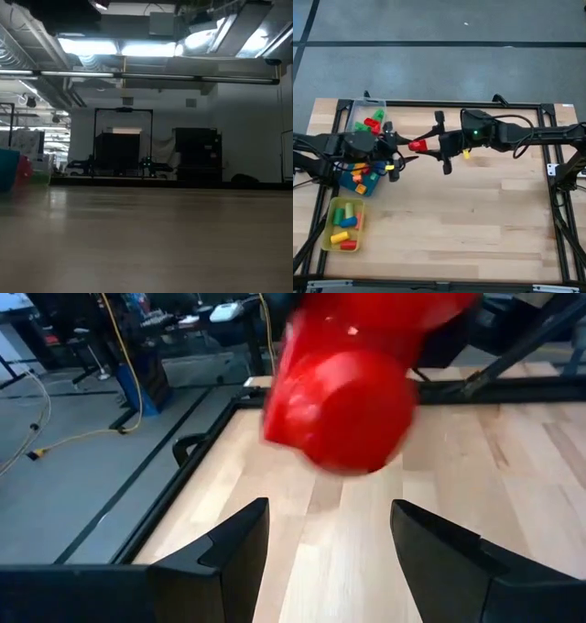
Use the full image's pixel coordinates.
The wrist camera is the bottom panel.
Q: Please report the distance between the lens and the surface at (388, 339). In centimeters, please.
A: Roughly 6.1 cm.
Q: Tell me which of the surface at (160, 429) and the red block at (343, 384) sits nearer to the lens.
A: the red block at (343, 384)
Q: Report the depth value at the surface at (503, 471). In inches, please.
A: The camera is 17.8 in from the surface at (503, 471).
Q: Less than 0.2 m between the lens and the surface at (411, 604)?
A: no
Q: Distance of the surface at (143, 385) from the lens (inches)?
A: Close to 110.6 in.
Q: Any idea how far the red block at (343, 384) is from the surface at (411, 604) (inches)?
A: I'd say 13.5 in.
